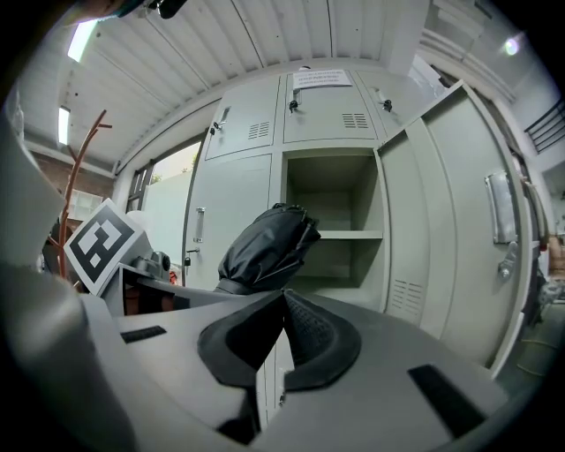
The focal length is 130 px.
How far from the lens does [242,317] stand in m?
0.065

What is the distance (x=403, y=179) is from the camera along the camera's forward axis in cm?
21.8

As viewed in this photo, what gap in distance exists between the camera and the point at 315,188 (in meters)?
0.649

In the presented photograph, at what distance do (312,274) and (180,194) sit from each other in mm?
1778

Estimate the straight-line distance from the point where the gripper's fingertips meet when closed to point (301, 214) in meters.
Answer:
0.093

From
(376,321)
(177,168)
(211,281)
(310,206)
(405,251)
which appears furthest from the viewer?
(177,168)

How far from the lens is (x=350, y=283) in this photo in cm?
52.2

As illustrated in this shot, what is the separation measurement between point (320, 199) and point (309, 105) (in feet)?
1.486

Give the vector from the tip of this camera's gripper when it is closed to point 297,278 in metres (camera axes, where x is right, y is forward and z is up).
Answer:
(0.078, 0.518, -0.213)

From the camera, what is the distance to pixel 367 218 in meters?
0.414

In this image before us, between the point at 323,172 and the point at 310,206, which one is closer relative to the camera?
the point at 323,172

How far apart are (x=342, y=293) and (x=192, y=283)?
1.670 ft

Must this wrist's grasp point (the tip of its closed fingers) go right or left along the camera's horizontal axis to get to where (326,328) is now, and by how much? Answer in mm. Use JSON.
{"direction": "right", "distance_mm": 30}

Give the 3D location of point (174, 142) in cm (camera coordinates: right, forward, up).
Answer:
(-181.1, 163.3, 136.0)

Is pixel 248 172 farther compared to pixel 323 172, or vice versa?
pixel 323 172

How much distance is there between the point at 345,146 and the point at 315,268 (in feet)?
1.868

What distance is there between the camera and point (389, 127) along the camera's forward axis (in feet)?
0.889

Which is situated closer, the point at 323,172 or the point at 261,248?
the point at 261,248

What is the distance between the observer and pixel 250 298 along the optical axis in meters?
0.090

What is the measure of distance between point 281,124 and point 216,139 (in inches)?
9.77

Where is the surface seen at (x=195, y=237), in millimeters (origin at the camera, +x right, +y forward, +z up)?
(-274, 370, -42)

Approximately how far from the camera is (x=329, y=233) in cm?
33.4

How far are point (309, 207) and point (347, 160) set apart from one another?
35.7 cm

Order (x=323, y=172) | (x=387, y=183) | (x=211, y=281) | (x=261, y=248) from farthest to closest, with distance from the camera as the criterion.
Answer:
(x=323, y=172) → (x=211, y=281) → (x=387, y=183) → (x=261, y=248)

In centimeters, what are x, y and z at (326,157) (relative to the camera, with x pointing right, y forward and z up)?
(13.2, 37.8, 20.8)

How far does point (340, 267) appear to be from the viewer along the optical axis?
63.5 cm

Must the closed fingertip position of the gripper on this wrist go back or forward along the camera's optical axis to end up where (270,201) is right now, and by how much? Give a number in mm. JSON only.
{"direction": "forward", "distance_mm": 220}
